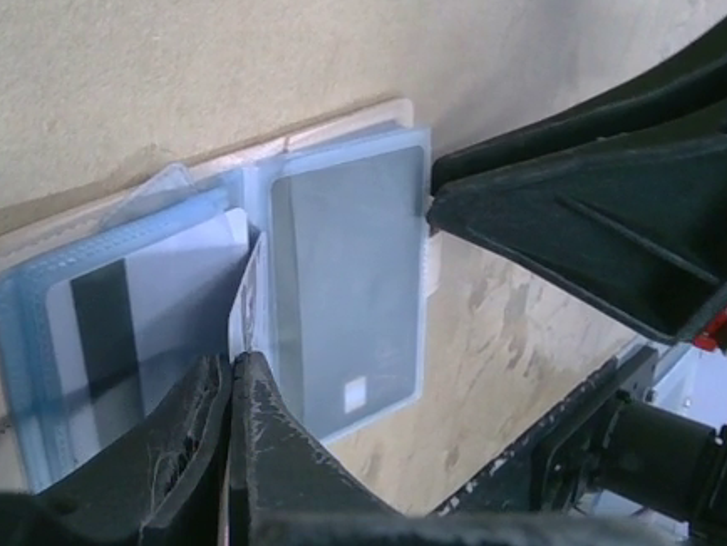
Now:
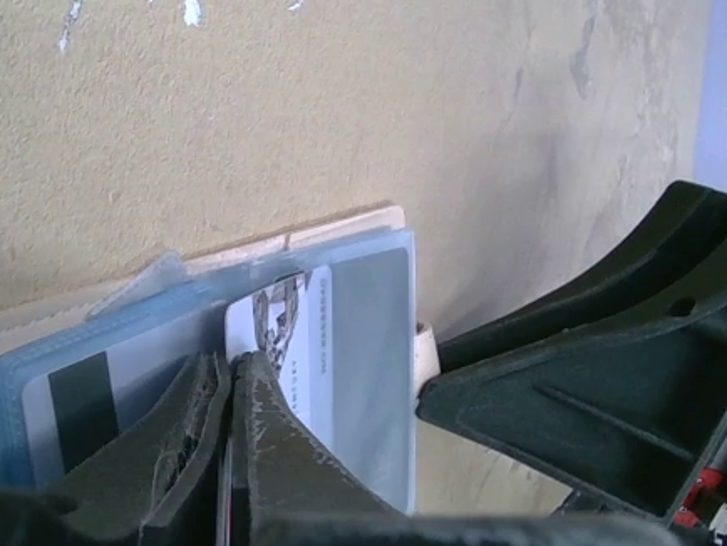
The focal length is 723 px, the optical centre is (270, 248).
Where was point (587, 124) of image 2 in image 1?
[622, 15]
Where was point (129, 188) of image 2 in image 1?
[65, 116]
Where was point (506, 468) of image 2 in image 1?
[502, 368]
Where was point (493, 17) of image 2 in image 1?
out of view
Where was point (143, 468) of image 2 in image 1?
on the gripper
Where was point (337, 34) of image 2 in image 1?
out of view
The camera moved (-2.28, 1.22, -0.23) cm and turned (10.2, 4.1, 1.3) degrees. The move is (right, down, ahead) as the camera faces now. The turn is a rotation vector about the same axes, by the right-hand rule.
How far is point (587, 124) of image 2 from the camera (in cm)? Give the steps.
Same point in image 1: (622, 15)
Lens distortion: small
Without the rotation = (622, 15) rotated by (-10.2, -4.1, -1.3) degrees = (544, 149)
Disparity in x = 544 - 587 = -43 px
Pixels from centre = 544 - 270 = 274 px
Depth = (focal length × move right - pixels from centre × move ahead) / disparity = (723 × (-2.28) - 274 × (-0.23)) / (-43) = (-1648.44 - (-63.02)) / (-43) = -1585.42 / (-43) = 36.9 cm
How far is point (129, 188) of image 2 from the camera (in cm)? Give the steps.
Same point in image 1: (65, 116)
Lens distortion: small
Without the rotation = (65, 116) rotated by (-10.2, -4.1, -1.3) degrees = (10, 250)
Disparity in x = 10 - 129 = -119 px
Pixels from centre = 10 - 270 = -260 px
Depth = (focal length × move right - pixels from centre × move ahead) / disparity = (723 × (-2.28) - (-260) × (-0.23)) / (-119) = (-1648.44 - 59.8) / (-119) = -1708.24 / (-119) = 14.4 cm
